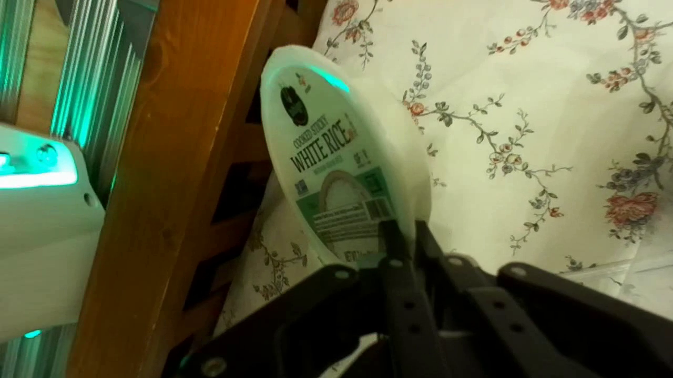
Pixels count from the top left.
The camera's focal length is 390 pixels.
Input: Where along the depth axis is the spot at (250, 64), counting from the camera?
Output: About 23.7 cm.
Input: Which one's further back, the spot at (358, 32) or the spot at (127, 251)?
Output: The spot at (358, 32).
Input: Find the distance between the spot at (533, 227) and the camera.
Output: About 30.2 cm.
